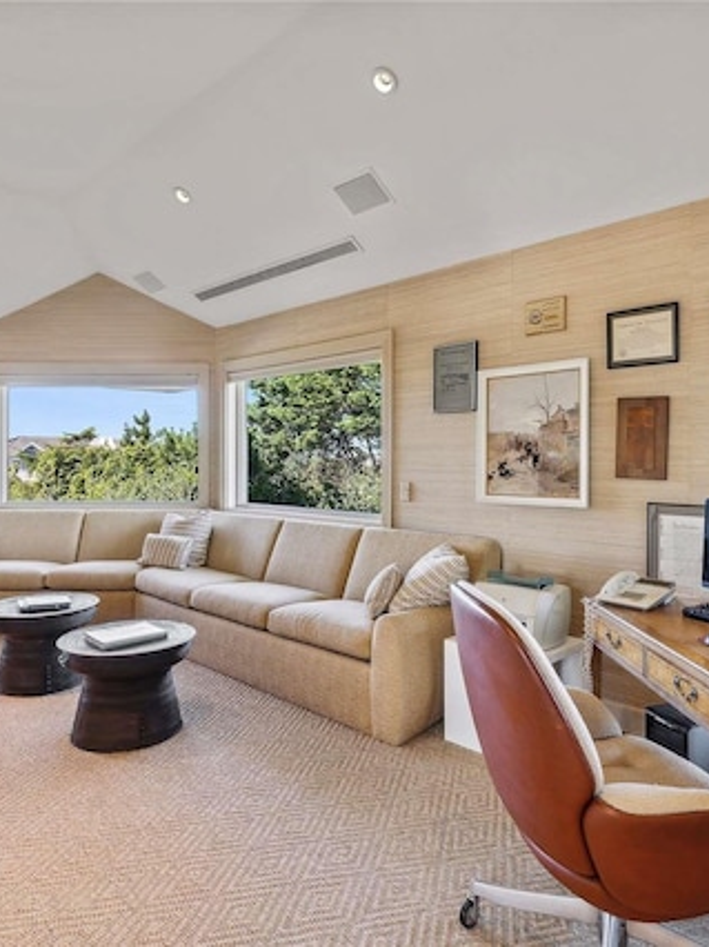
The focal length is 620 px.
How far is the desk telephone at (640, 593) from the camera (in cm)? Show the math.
Edge pixels: (602, 585), (674, 598)
True size parallel to the image plane ≈ 28.0 cm
Size in pixels = √((674 − 602)² + (598 − 585)²) = 73 px
Distance = focal length × true size ÷ size in pixels = 620 × 28.0 ÷ 73 = 237.8 cm
